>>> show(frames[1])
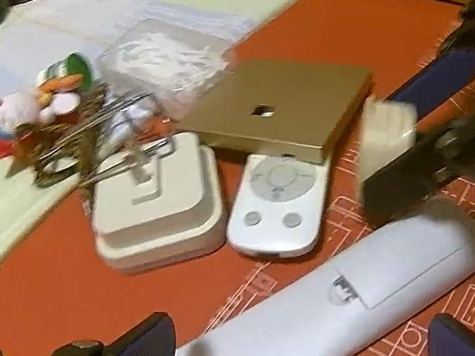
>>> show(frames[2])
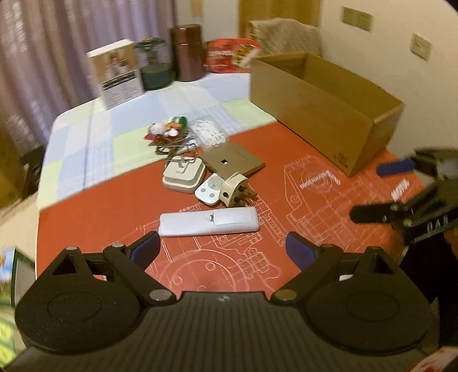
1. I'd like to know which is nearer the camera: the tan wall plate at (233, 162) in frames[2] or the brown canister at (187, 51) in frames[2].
tan wall plate
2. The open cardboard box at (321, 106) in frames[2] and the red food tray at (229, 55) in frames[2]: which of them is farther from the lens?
red food tray
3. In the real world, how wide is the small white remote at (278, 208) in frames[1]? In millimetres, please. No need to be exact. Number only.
42
